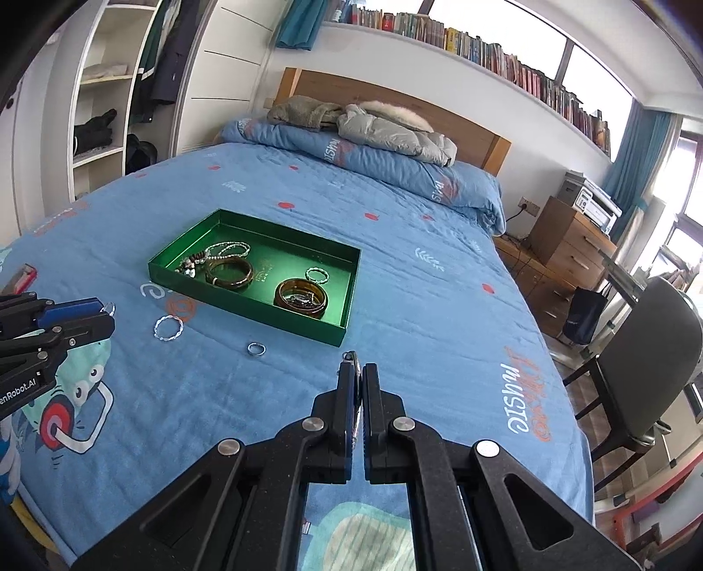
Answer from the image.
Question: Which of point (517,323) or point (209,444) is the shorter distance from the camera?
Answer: Point (209,444)

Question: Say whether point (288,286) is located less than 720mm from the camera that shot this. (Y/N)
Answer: Y

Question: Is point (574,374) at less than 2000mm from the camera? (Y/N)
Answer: Y

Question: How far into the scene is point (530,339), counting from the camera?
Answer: 540mm

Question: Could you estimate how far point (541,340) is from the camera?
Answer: 572mm

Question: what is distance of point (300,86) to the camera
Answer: 1360mm

